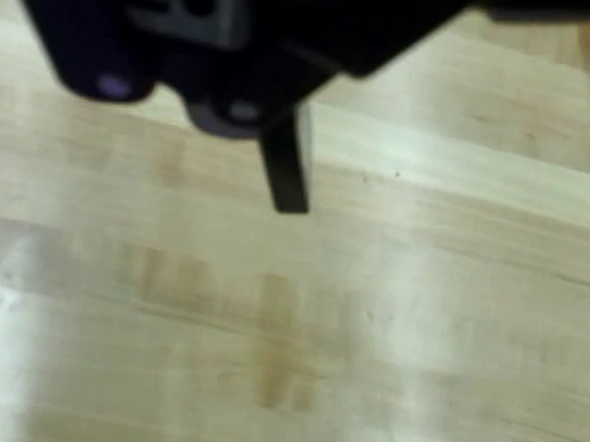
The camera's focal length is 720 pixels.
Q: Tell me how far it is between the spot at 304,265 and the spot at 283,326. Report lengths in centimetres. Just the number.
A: 2.2
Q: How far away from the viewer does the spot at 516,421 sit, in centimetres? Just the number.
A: 23.8
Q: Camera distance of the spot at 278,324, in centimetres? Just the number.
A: 23.6
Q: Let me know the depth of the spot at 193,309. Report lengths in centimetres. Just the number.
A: 23.3
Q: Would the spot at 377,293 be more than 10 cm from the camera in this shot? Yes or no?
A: yes
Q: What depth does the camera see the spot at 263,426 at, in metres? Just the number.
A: 0.225
